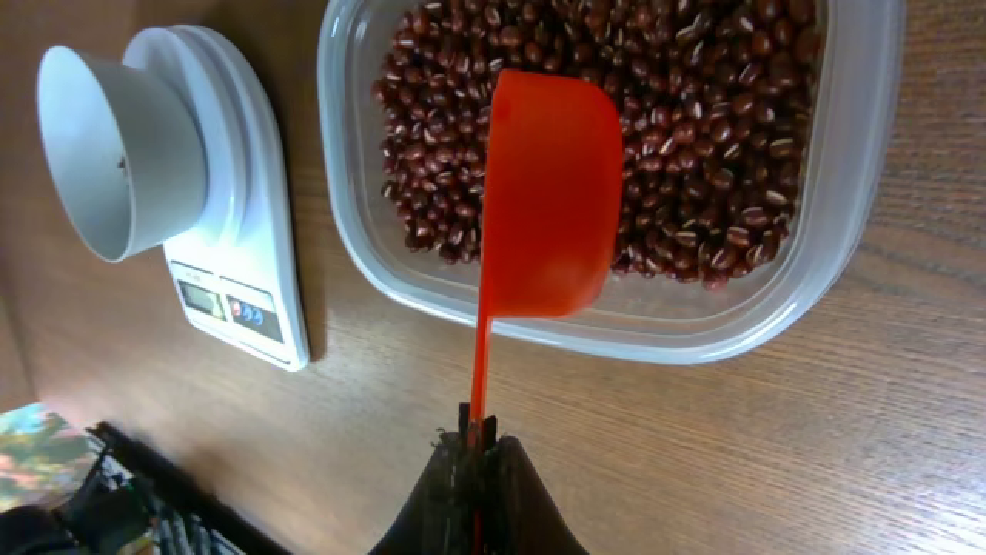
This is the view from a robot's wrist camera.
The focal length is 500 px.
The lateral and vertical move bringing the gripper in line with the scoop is 0.5 inches to the right and 2.2 inches up.
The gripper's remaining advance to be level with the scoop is 0.8 inches.
